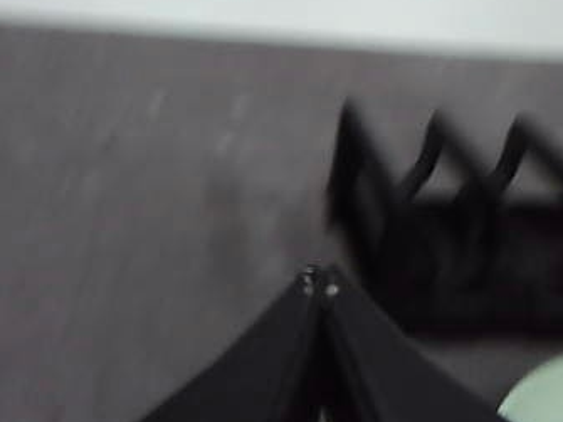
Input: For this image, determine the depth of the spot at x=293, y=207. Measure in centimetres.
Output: Maybe 46.6cm.
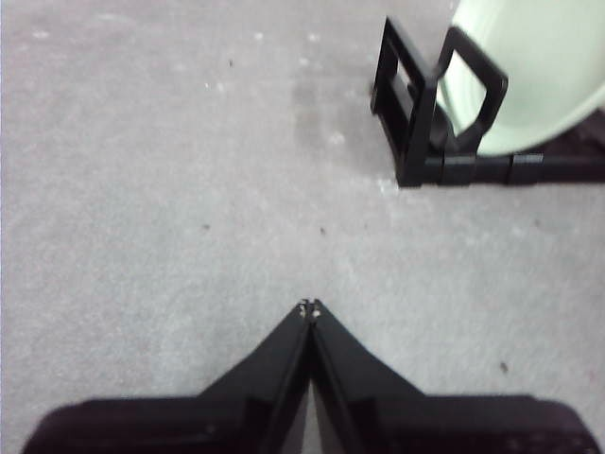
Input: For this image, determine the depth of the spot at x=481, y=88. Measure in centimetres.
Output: Maybe 35.2cm.
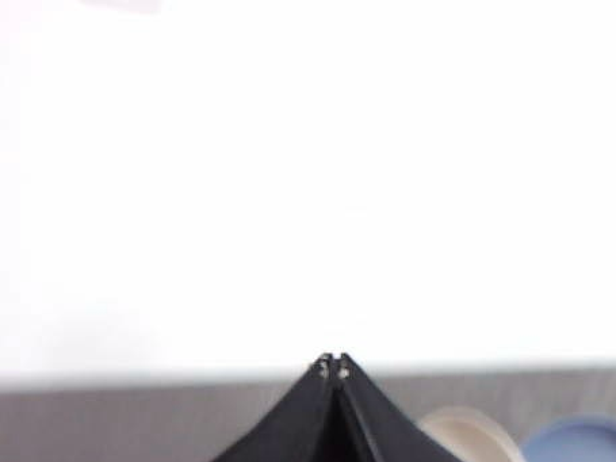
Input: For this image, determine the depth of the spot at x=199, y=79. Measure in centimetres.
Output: Maybe 70.7cm.
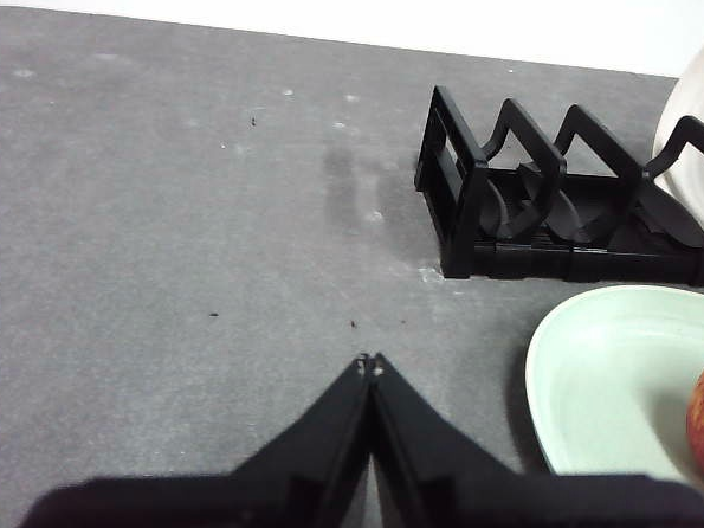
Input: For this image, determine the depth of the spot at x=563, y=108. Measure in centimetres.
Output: Maybe 60.1cm.
